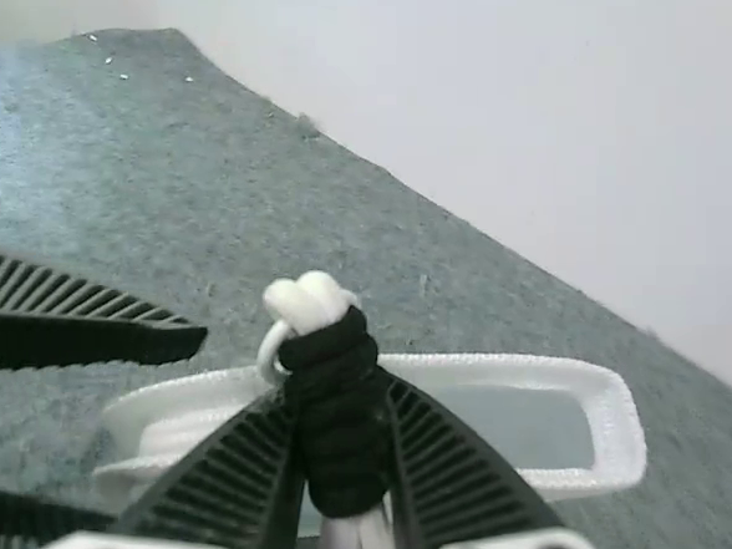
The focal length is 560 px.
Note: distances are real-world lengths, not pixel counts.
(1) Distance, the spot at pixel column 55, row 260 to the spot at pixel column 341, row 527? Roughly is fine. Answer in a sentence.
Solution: Measured in 3D, the distance from the spot at pixel column 55, row 260 to the spot at pixel column 341, row 527 is 39 centimeters.
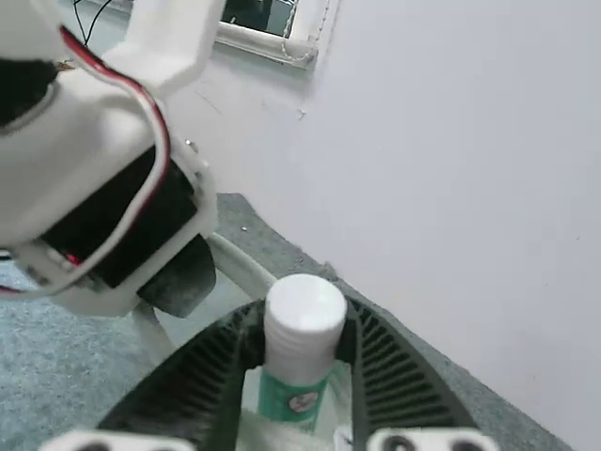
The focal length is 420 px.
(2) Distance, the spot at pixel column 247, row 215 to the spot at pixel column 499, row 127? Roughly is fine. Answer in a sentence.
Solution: Measured in 3D, the distance from the spot at pixel column 247, row 215 to the spot at pixel column 499, row 127 is 39 centimeters.
